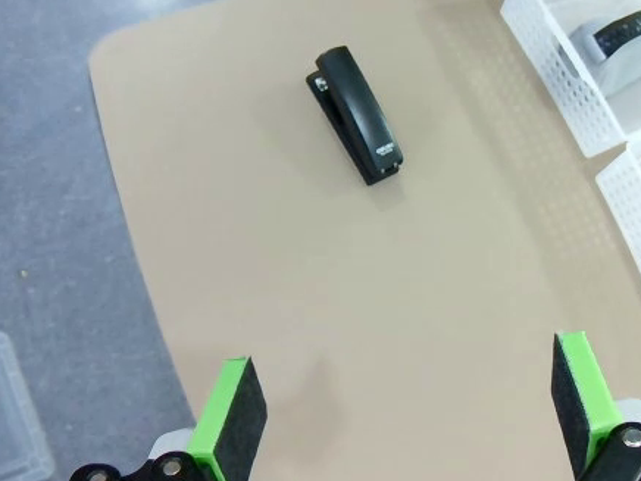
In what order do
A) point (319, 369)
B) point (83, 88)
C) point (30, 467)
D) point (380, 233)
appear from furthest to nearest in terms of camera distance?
point (83, 88) → point (30, 467) → point (380, 233) → point (319, 369)

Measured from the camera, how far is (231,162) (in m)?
0.455

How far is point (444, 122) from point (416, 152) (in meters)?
0.045

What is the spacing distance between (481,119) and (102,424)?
3.841ft

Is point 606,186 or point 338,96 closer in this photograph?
point 338,96

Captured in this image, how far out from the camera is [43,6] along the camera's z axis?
1.491m

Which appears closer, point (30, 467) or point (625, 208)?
point (625, 208)

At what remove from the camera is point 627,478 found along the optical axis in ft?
0.244

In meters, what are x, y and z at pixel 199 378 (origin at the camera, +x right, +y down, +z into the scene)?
(-0.097, 0.110, 0.409)

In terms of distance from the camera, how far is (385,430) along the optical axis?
41.7 cm

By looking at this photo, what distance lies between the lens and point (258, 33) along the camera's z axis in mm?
490

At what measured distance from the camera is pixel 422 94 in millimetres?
495

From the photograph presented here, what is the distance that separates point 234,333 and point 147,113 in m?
0.209

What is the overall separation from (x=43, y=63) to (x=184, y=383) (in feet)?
4.735

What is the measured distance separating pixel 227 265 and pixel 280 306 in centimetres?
5.5

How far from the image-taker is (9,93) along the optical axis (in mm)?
1411

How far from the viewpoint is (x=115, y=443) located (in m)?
1.213

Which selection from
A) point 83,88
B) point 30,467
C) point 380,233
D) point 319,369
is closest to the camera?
point 319,369

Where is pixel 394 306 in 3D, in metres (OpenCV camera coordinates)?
(0.062, 0.056, 0.443)

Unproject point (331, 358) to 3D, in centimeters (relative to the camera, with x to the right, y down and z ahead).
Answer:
(0.8, 9.5, 42.6)

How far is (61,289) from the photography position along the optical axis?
129.5cm

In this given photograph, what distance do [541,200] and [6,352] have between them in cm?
131.1

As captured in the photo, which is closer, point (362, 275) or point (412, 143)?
point (362, 275)
